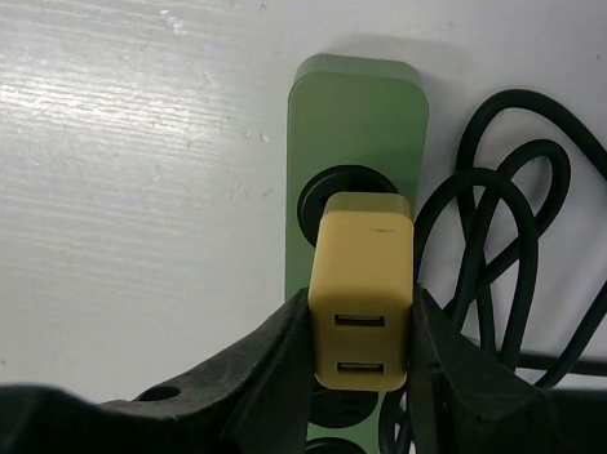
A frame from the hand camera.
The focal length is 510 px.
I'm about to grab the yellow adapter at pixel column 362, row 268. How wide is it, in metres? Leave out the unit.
0.025
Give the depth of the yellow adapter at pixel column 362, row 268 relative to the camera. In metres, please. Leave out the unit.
0.123
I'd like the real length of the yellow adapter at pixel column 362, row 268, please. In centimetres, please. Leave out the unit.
5.4
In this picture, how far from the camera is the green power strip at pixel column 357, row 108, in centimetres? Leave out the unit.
16.2
